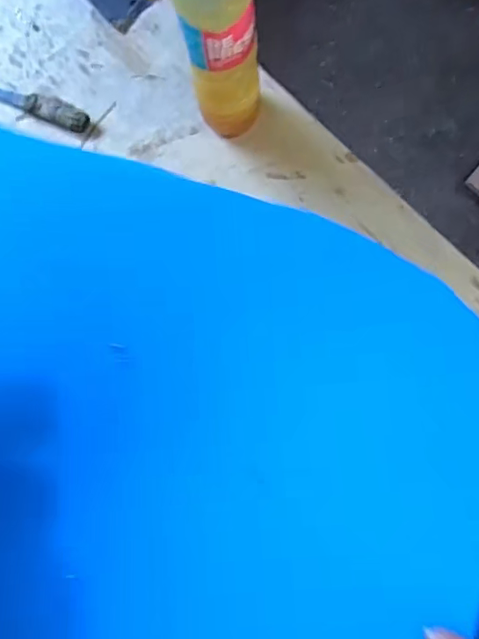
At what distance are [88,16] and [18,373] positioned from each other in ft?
1.573

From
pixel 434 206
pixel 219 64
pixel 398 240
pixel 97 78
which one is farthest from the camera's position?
pixel 434 206

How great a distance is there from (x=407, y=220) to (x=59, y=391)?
1.467 ft

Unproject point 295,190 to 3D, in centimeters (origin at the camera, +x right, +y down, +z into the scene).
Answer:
(7.0, -15.8, 63.3)

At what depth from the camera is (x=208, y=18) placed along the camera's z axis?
1.513ft

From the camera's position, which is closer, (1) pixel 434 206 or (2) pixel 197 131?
(2) pixel 197 131

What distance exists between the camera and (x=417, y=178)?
3.773ft

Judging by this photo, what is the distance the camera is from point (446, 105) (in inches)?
45.56

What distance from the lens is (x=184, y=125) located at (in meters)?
0.660

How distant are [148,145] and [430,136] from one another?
0.763 m

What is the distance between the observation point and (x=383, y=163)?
3.816 ft

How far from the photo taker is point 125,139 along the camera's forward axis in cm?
66.6

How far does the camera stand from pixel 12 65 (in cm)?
69.1

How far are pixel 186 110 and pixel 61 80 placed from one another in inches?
6.72

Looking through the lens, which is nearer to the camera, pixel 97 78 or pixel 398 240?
pixel 398 240

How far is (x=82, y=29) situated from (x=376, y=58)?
0.742 metres

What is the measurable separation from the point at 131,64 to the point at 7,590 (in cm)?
63.3

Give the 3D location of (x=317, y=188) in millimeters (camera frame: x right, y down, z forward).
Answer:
(96, -159, 629)

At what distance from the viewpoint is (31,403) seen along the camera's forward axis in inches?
21.55

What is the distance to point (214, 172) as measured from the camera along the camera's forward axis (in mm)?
642

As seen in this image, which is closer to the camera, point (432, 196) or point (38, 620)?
point (38, 620)

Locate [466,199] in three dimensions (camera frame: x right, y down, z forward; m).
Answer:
(0.502, -0.264, 1.132)

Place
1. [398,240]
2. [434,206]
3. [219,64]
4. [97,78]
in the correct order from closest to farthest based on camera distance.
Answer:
[219,64] < [398,240] < [97,78] < [434,206]
